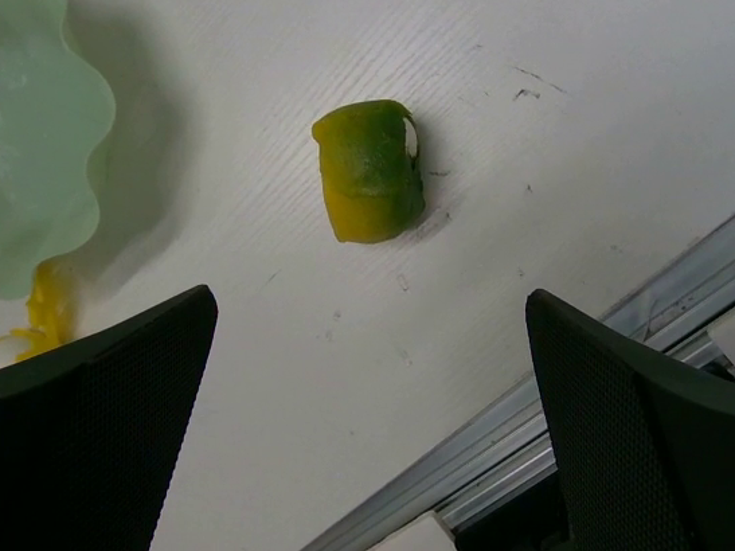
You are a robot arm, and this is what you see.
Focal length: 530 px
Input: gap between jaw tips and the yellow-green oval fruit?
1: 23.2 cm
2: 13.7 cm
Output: 2
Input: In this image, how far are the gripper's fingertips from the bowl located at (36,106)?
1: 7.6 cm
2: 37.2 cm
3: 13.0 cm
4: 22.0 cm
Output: 2
